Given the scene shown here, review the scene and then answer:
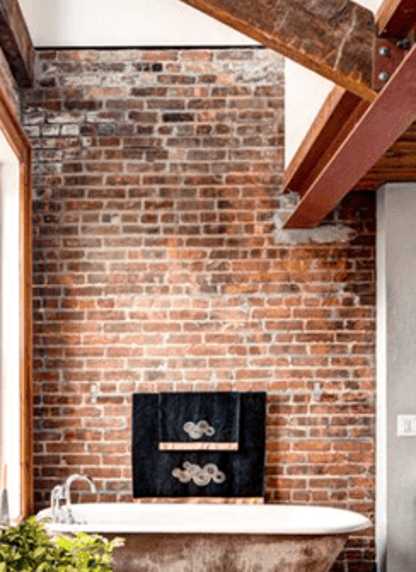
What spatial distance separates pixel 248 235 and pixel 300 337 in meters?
0.67

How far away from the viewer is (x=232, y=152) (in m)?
7.22

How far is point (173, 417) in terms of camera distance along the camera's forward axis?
7077mm

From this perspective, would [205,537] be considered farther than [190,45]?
No

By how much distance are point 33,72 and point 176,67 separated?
0.84m

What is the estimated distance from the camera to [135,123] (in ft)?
23.6

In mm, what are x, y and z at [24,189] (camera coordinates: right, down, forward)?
(-1017, -534, 6819)

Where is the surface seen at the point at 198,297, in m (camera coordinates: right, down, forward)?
(-0.05, 0.06, 7.18)

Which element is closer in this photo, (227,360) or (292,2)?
(292,2)

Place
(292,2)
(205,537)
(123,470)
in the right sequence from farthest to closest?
(123,470), (205,537), (292,2)

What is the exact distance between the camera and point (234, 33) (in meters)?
7.24

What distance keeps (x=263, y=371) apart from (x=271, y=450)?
447mm

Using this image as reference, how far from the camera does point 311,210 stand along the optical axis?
21.6 ft

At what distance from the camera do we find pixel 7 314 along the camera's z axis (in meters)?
6.61

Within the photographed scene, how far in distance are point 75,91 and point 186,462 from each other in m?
2.24

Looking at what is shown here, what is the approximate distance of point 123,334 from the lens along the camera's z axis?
7172 millimetres

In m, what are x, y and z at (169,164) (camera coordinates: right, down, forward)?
(-0.22, -0.71, 7.19)

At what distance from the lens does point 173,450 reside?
706cm

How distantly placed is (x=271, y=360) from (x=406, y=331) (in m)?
0.81

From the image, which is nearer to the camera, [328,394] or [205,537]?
[205,537]

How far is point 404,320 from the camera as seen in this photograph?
6847 millimetres

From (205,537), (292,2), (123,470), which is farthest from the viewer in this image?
(123,470)

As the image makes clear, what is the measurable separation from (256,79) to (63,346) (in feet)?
6.31
